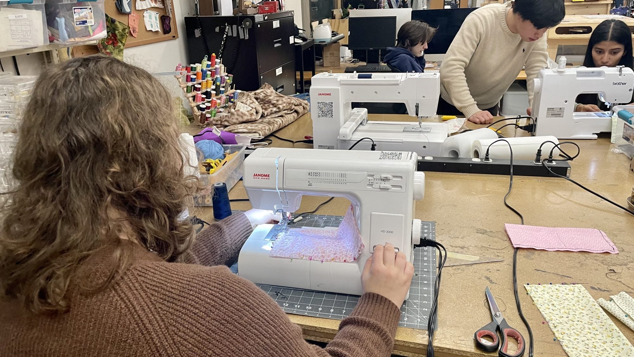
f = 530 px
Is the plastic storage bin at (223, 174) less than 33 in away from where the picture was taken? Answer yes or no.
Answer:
no
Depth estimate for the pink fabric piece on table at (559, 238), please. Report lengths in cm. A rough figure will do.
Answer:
127 cm
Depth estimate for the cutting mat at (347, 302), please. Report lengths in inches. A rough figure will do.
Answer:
44 in
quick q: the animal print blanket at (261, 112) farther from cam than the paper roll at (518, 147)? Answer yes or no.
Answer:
yes
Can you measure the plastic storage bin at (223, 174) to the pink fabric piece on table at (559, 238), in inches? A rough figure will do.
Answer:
37 in
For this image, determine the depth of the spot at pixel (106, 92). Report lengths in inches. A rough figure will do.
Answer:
33 in
